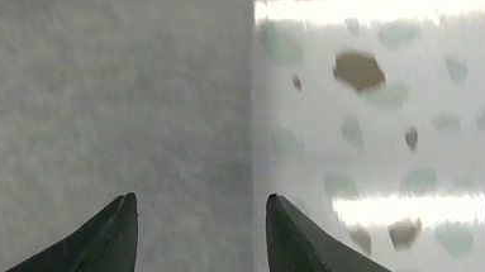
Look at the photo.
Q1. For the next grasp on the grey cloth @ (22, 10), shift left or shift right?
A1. left

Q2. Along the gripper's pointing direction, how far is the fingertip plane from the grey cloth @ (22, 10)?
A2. 10.1 cm

